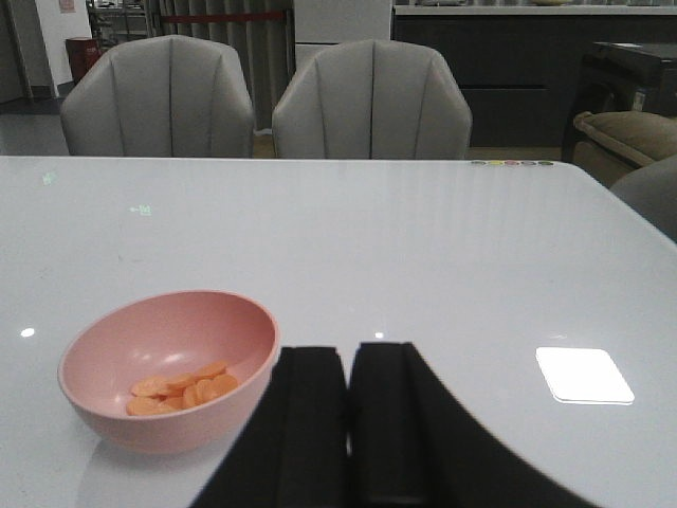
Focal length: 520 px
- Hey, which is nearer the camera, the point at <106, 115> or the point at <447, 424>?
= point at <447, 424>
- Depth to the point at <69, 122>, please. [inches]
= 50.3
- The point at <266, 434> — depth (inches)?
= 3.3
